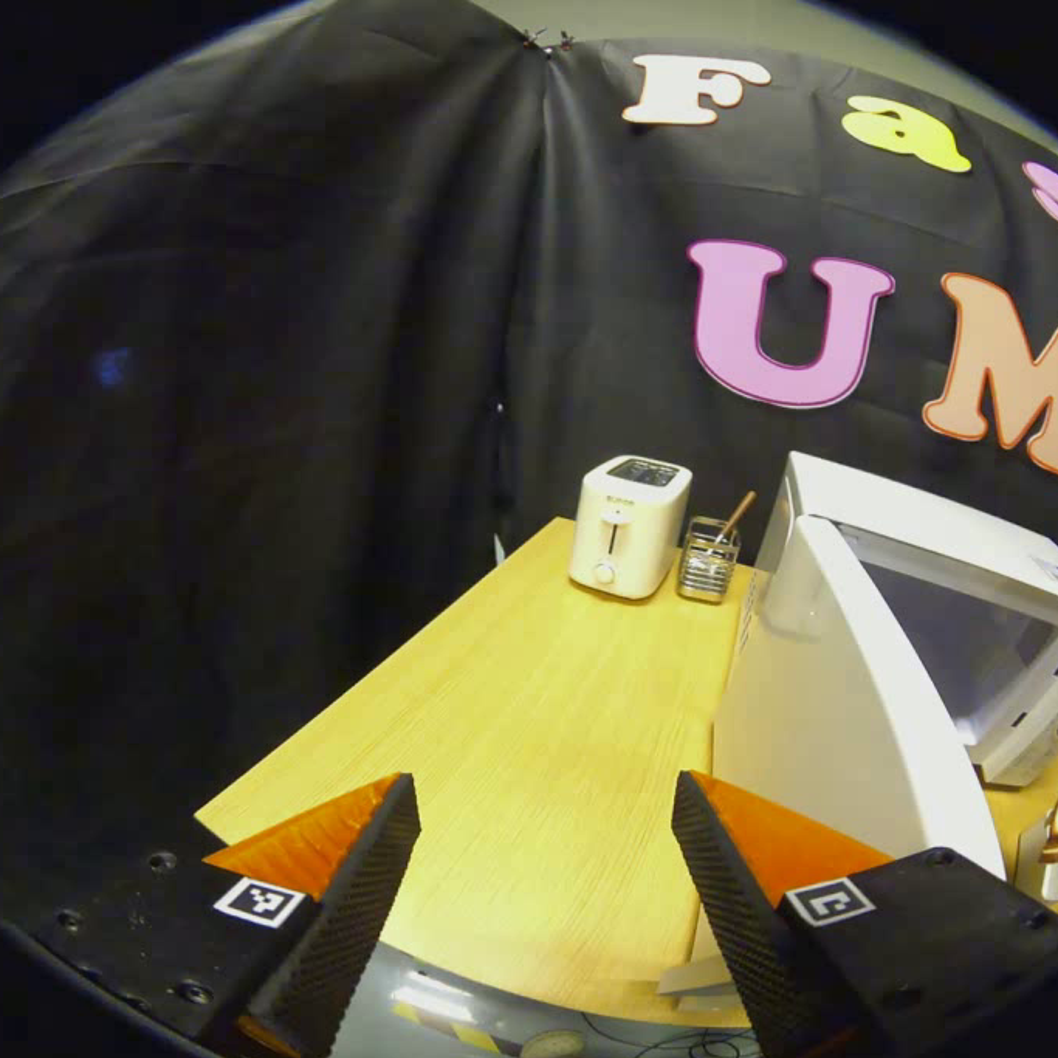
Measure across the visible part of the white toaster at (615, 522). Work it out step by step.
Actual size: about 13.0 cm
Opposite edges: (577, 515), (679, 536)
Size in pixels = sqrt((679 - 577)^2 + (536 - 515)^2) = 104 px
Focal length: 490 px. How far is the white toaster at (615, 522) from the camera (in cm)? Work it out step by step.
Distance = focal length * actual size / size in pixels = 490 * 13.0 / 104 = 61.2 cm
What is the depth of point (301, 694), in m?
0.616
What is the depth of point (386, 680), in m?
0.432
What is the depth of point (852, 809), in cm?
14.5
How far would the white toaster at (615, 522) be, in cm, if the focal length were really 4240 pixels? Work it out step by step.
Distance = focal length * actual size / size in pixels = 4240 * 13.0 / 104 = 530.0 cm
